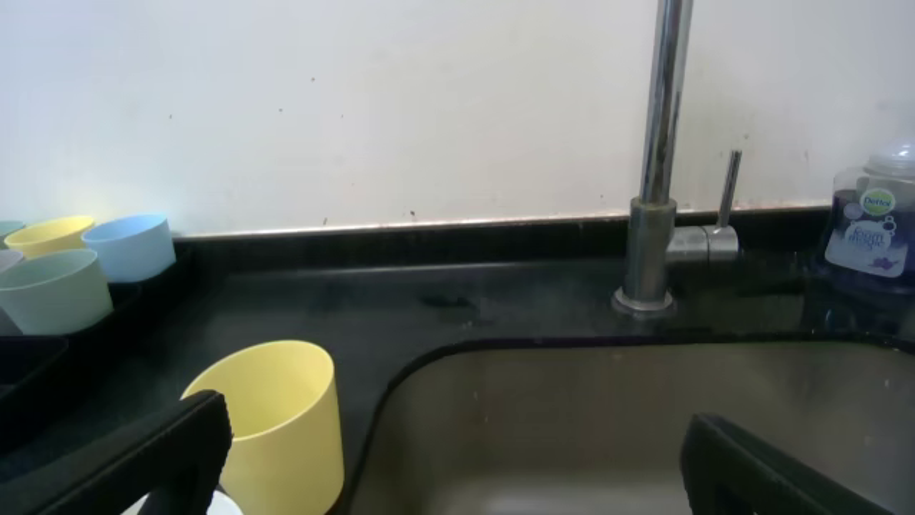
Which way is the faucet @ (658, 158) from the gripper, left or right? Answer in JSON. -> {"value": "right"}
Would the gripper still be short of the faucet @ (658, 158) after advancing 20 centimeters in the direction it points? Answer in JSON. -> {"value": true}
